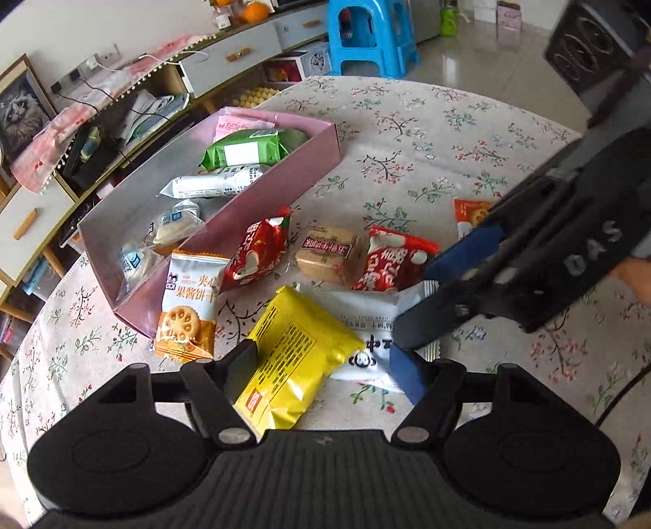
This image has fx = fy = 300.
Prompt: What distance separates the spot at 282,255 from the camera?
Response: 233 millimeters

Prompt: Which of the spot at 509,114 and the spot at 464,44 is at the greater distance from the camera?
Response: the spot at 464,44

Prompt: How much is the distance from the spot at 509,114 to the spot at 423,149?
Response: 158 millimeters

Prompt: Which is closer to where the photo was taken from, the spot at 423,149 or the spot at 468,195?
Response: the spot at 468,195

Prompt: What's the depth of the spot at 152,232 in this frame?
Response: 210 millimeters

Prompt: Give the 3D distance separating the spot at 468,195 and the spot at 282,255.
Response: 166 millimeters

Prompt: What is the Euclidean distance between the spot at 503,95 and the spot at 152,232?
Response: 1473 millimeters

Prompt: What's the camera's distance to the spot at 503,95?
Response: 1006 millimeters

